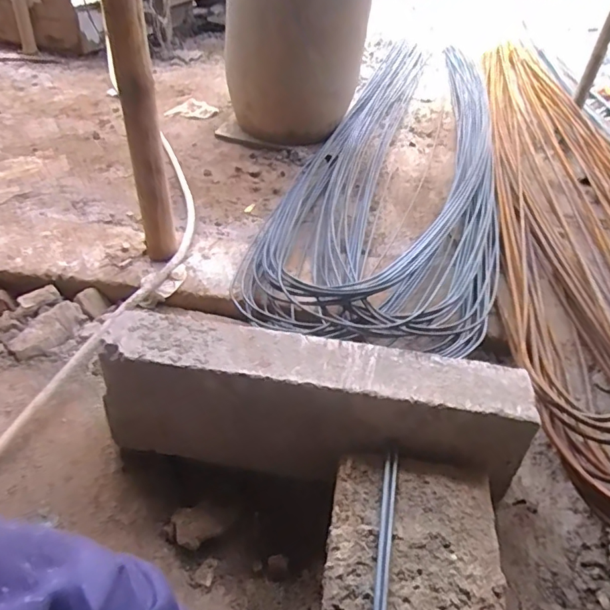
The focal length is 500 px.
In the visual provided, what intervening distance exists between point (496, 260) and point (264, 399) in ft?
2.168

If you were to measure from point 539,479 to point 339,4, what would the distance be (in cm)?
139.6

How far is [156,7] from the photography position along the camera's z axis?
2.373 m

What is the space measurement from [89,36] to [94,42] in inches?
1.25

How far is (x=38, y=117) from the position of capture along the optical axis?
1829 millimetres

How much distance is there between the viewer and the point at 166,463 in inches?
30.61

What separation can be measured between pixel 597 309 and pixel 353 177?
86.0 centimetres

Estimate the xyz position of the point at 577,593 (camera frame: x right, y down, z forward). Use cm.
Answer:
(36.0, 38.1, 65.7)

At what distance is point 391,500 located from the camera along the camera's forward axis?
2.035 ft

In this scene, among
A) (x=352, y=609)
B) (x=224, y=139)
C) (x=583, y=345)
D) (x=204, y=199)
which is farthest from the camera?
(x=224, y=139)

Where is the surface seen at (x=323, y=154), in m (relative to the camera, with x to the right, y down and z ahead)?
(0.061, -0.504, 1.663)

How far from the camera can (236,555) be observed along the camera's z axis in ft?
2.237

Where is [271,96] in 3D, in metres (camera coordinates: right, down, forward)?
(-0.113, -0.702, 1.668)

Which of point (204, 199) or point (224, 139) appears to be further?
point (224, 139)

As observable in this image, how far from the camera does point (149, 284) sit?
1050 mm

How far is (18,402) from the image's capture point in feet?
2.765

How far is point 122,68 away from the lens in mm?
888

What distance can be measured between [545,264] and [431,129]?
1076mm

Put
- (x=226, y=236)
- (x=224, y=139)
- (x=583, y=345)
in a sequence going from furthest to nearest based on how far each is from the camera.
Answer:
(x=224, y=139) > (x=226, y=236) > (x=583, y=345)

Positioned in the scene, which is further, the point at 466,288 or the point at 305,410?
the point at 466,288

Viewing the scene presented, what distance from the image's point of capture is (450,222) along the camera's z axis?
46.48 inches

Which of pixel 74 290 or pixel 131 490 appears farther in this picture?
pixel 74 290

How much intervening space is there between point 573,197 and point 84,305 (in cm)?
143.0
